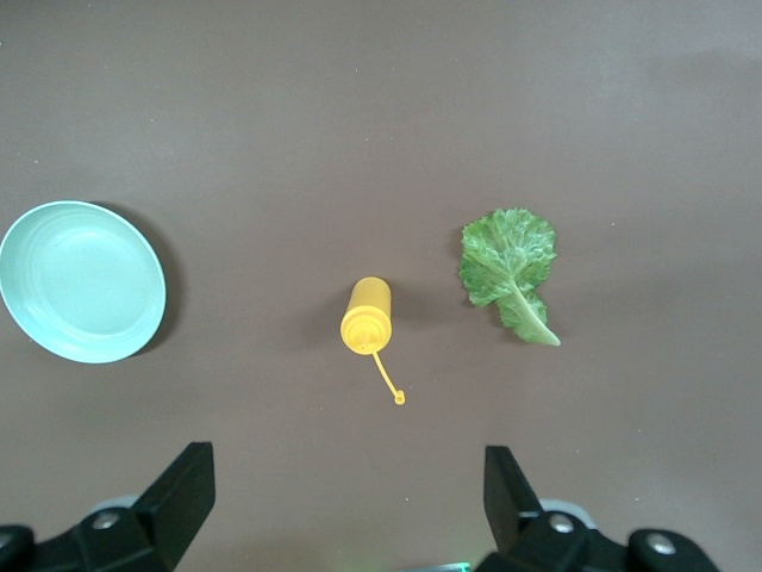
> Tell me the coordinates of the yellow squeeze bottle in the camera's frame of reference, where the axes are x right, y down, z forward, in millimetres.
(-16, 33, 418)
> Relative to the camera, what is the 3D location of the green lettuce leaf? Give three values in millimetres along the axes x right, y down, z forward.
(144, -37, 530)
